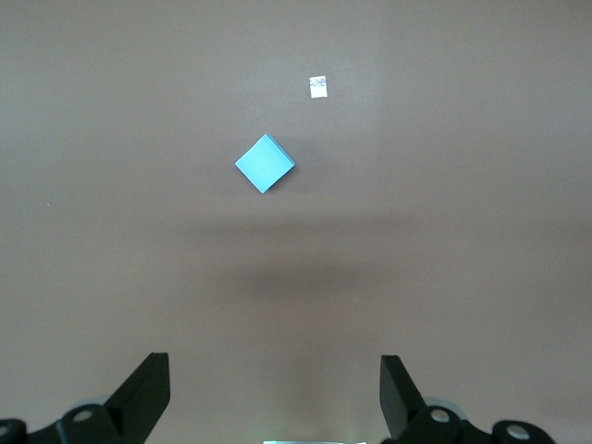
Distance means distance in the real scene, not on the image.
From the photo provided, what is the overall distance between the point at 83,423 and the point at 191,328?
1.854 ft

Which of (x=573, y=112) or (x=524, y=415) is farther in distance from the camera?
(x=524, y=415)

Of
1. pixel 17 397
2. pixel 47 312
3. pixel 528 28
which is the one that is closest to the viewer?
pixel 528 28

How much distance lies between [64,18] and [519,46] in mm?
671

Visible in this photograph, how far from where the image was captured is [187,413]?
676 mm

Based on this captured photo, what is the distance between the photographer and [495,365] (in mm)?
642

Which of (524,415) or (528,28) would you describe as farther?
(524,415)

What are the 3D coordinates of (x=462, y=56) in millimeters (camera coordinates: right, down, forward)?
(243, -251, 527)

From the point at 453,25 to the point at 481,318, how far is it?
1.558 feet

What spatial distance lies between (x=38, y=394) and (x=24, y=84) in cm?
55.5

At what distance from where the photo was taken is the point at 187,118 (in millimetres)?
554

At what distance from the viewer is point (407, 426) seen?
110 millimetres

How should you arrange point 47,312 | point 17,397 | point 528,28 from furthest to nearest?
point 17,397 → point 47,312 → point 528,28

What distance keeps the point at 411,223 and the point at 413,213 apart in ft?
0.06

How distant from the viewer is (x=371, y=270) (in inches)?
23.82

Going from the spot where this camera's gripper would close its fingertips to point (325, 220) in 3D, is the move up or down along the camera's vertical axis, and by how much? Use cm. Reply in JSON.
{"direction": "up", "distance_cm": 7.1}

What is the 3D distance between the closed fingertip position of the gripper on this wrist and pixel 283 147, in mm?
438

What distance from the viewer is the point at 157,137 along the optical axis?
0.56 metres

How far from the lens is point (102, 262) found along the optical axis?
0.61 metres

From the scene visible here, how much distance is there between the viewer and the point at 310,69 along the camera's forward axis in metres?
0.53

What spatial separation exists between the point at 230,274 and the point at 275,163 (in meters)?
0.21

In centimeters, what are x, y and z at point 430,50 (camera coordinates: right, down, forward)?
(19.4, -25.9, 52.5)

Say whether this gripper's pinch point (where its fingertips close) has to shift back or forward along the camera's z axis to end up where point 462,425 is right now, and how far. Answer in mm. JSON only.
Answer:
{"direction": "back", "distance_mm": 64}

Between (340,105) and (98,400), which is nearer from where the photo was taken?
(340,105)

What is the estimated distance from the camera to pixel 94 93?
54.8cm

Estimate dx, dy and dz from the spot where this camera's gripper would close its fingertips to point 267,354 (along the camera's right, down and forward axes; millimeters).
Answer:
(-46, 170, 480)

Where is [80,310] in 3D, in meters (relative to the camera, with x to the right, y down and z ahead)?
(-0.389, 0.150, 0.631)
